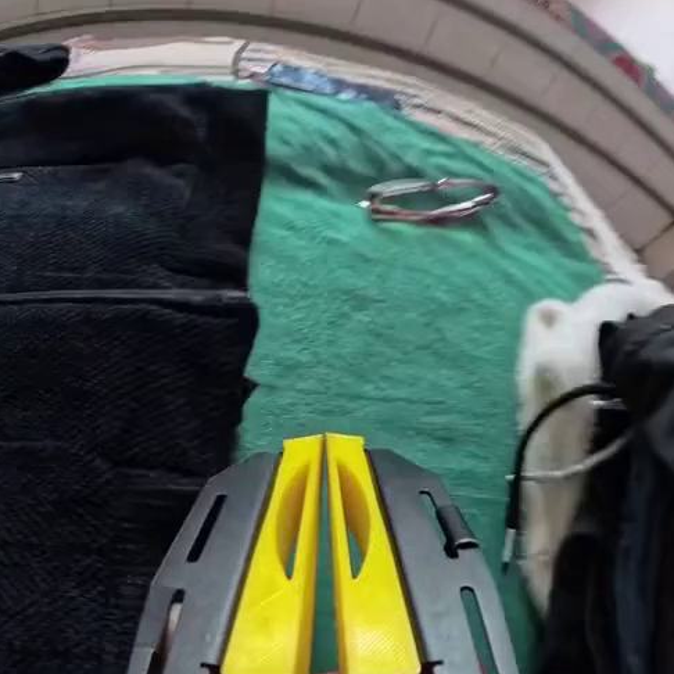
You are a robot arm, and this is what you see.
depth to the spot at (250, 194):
27.3 cm
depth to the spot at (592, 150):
122.3 cm
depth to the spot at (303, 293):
25.3 cm
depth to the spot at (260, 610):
5.8 cm
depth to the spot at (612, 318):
24.6 cm
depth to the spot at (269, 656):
4.9 cm
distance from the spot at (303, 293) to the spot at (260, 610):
21.0 cm
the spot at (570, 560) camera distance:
16.2 cm
